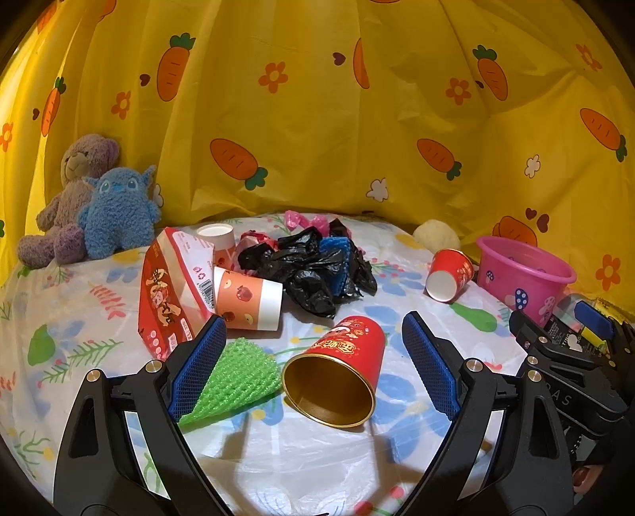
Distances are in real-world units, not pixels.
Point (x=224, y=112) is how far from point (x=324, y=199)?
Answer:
32.9 centimeters
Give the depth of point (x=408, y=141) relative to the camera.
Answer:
59.2 centimeters
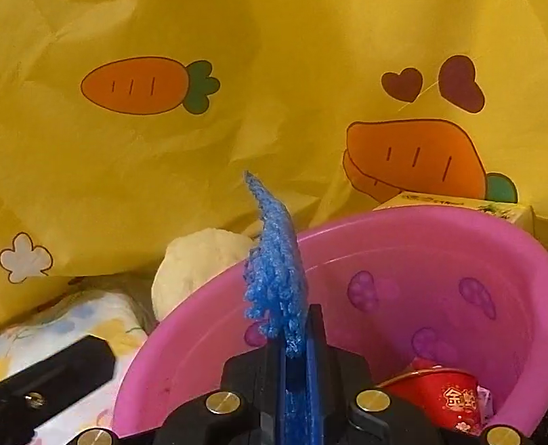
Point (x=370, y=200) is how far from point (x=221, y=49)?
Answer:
25.8 centimeters
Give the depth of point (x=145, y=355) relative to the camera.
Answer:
24.4 centimeters
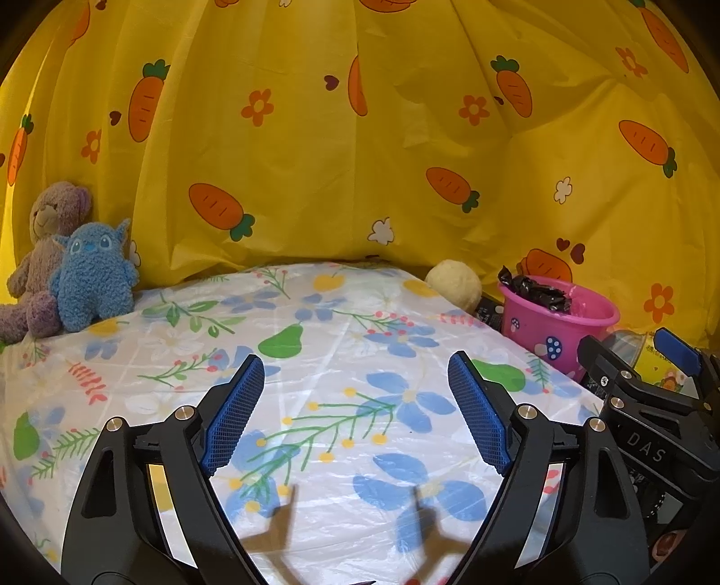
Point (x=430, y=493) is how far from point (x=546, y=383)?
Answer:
22.8 centimeters
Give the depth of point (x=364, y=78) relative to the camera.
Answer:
45.1 centimeters
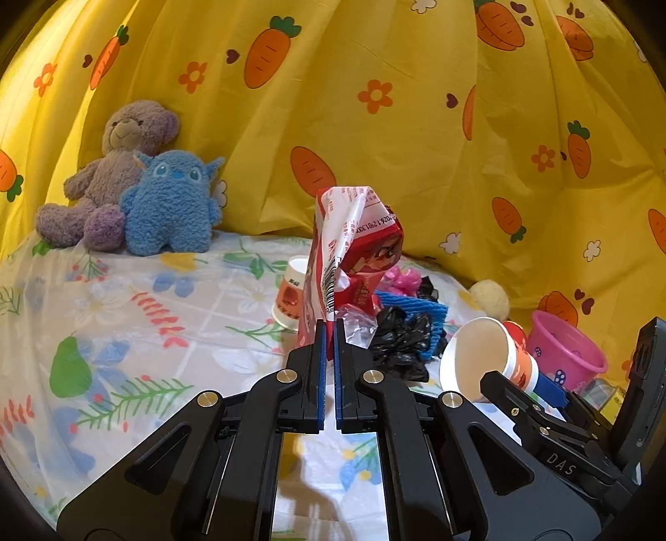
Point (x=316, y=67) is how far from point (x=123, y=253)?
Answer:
50.9 centimeters
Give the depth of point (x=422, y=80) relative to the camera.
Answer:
38.3 centimeters
